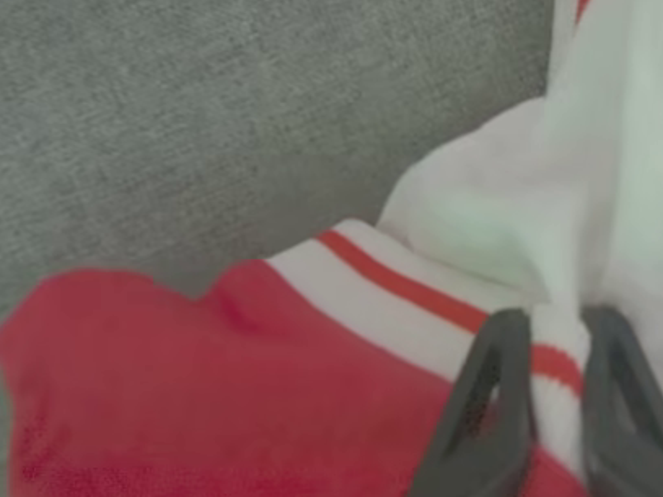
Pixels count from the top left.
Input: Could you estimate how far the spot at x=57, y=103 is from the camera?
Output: 6.6in.
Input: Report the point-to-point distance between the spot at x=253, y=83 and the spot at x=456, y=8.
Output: 1.6in.
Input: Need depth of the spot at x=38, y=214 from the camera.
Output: 6.7in.
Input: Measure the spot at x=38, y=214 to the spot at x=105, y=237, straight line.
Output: 0.5in.
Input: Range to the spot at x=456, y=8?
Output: 6.0in.
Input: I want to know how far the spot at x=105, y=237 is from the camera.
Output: 6.6in.
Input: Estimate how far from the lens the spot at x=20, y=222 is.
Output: 6.7in.
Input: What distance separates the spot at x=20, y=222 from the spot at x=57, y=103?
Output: 0.9in.
